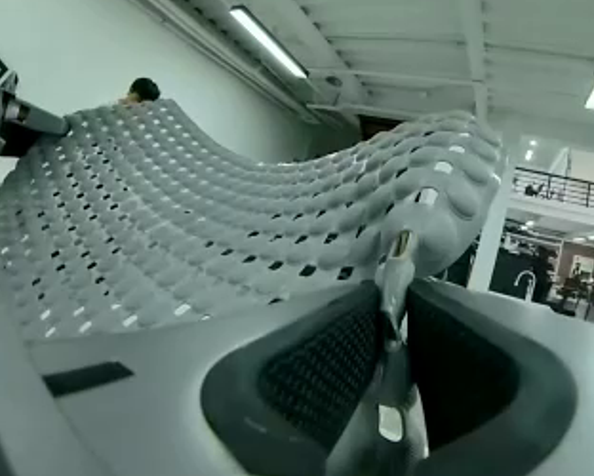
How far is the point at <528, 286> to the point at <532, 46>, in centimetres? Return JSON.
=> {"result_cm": 236.1}
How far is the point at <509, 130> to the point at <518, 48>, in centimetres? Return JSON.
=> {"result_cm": 123.6}
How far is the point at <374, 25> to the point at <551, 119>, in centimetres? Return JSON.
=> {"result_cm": 223.8}
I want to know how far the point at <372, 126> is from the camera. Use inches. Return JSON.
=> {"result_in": 159.6}
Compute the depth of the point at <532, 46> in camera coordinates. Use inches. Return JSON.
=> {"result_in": 51.3}
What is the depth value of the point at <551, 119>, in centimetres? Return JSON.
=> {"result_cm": 208.8}
